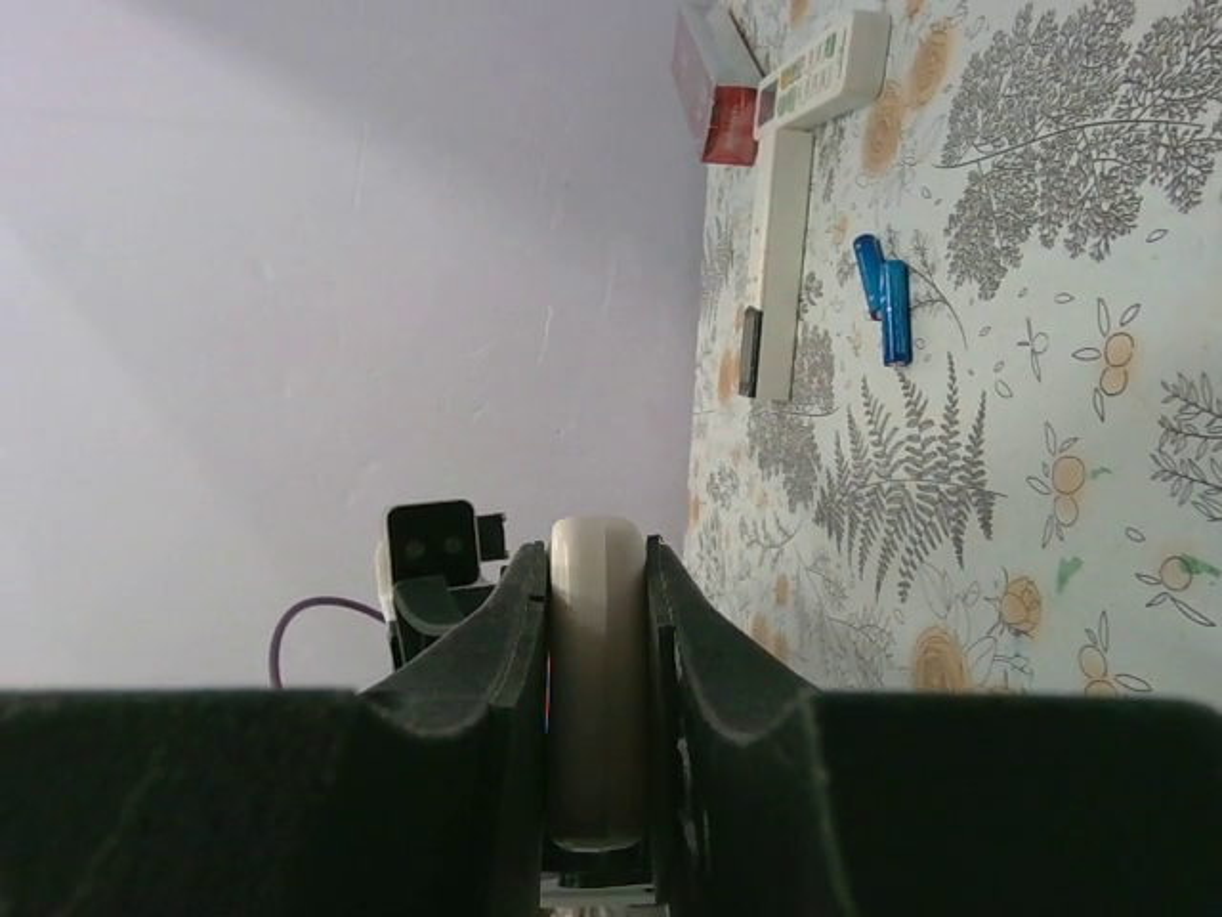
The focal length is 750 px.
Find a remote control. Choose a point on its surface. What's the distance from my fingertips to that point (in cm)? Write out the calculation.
Where the fingertips would meet: at (604, 563), depth: about 14.9 cm
Remote control: at (596, 660), depth: about 10.9 cm
Forward = object depth - fingertip depth = 10.9 - 14.9 = -4.0 cm
Right of the fingertips: about -0.1 cm
Down from the fingertips: about 0.9 cm
Total distance = sqrt(forward^2 + right^2 + down^2) = sqrt((-4.0)^2 + (-0.1)^2 + 0.9^2) = 4.1 cm
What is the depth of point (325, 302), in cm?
71.4
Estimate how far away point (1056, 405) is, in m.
0.214
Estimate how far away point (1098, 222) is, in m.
0.200
